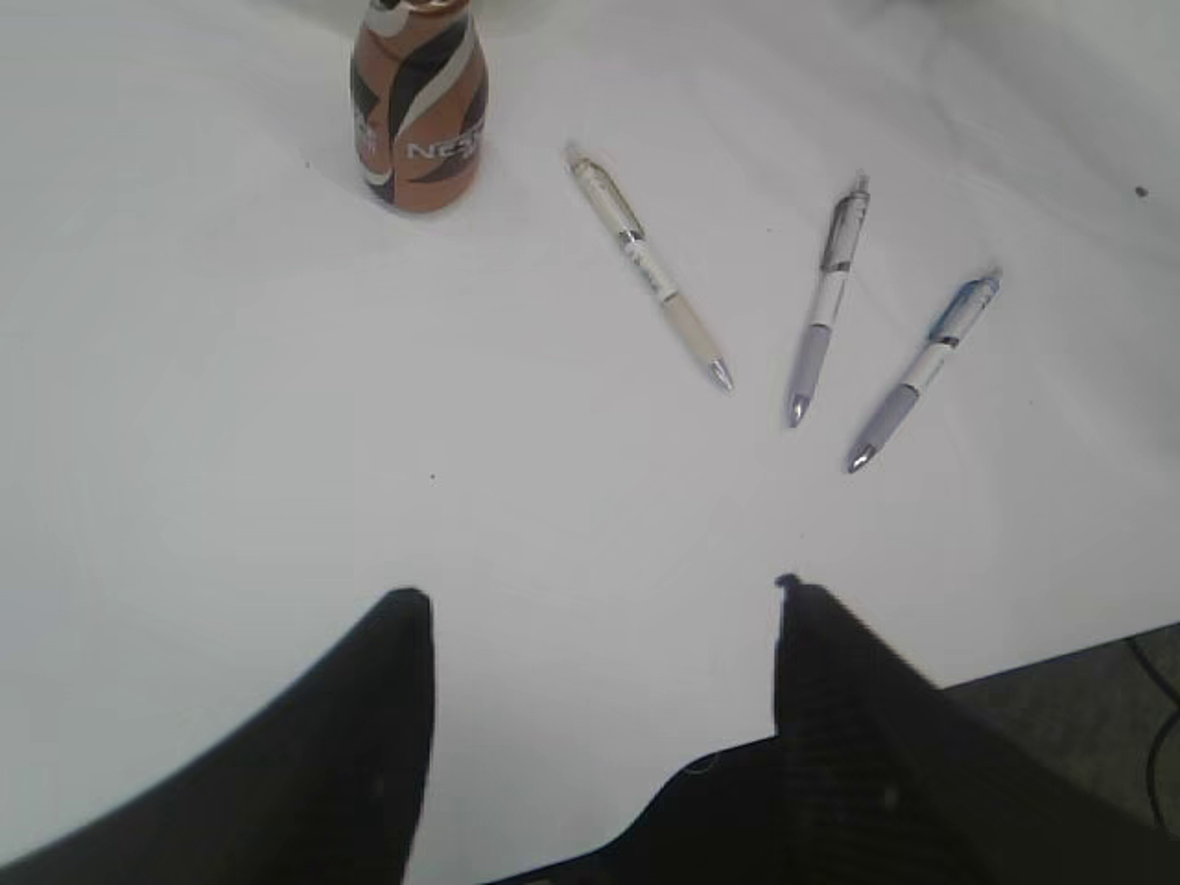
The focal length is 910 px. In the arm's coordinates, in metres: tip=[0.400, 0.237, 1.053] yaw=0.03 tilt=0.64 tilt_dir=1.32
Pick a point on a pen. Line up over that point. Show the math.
Pen: at (596, 183)
Going straight down, the gripper lands at: (459, 641)
Gap right in the image ≈ 0.058 m
Gap up in the image ≈ 0.225 m
Image right, in the arm's axes = (cos(yaw), sin(yaw)) = (cos(0.03), sin(0.03)) = (1.000, 0.030)
Image up, in the arm's axes = (-sin(yaw), cos(yaw)) = (-0.030, 1.000)
Move = gap right × image right + gap up × image up = 0.058 × (1.000, 0.030) + 0.225 × (-0.030, 1.000) = (0.051, 0.227) m
Goal = tip + move = (0.400, 0.237) + (0.051, 0.227) = (0.451, 0.464) m
Distance to move = √(0.051² + 0.227²) = 0.233 m
Lined up before moving (within 0.02 m)? 0.233 ≥ 0.02, so no
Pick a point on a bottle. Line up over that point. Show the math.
Bottle: at (419, 69)
Going straight down, the gripper lands at: (459, 641)
Gap right in the image ≈ -0.032 m
Gap up in the image ≈ 0.209 m
Image right, in the arm's axes = (cos(yaw), sin(yaw)) = (cos(0.03), sin(0.03)) = (1.000, 0.030)
Image up, in the arm's axes = (-sin(yaw), cos(yaw)) = (-0.030, 1.000)
Move = gap right × image right + gap up × image up = -0.032 × (1.000, 0.030) + 0.209 × (-0.030, 1.000) = (-0.038, 0.208) m
Goal = tip + move = (0.400, 0.237) + (-0.038, 0.208) = (0.362, 0.445) m
Distance to move = √((-0.038)² + 0.208²) = 0.211 m
Lined up before moving (within 0.02 m)? 0.211 ≥ 0.02, so no
